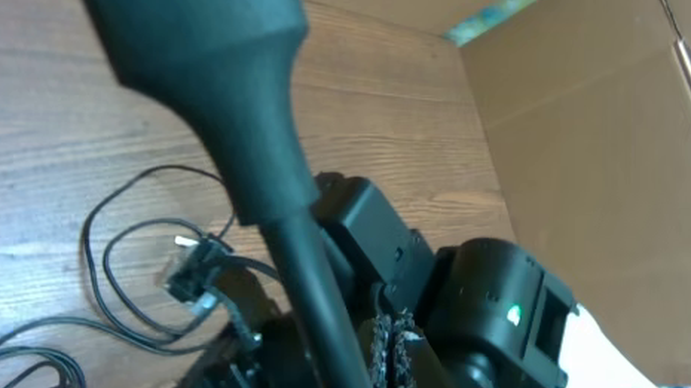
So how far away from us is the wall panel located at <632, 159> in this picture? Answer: 0.867 m
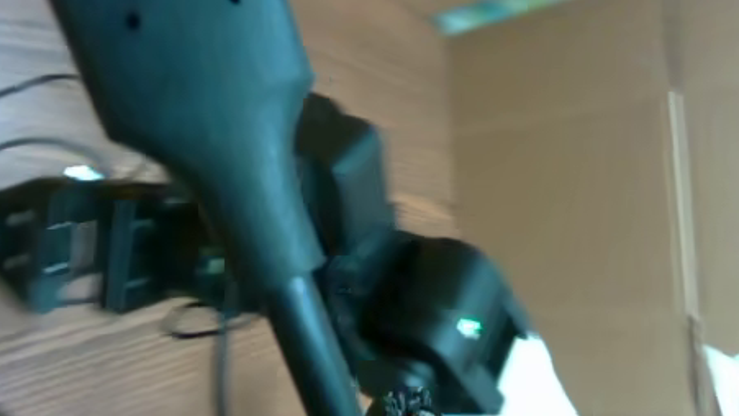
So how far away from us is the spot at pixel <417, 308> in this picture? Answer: 0.248 m
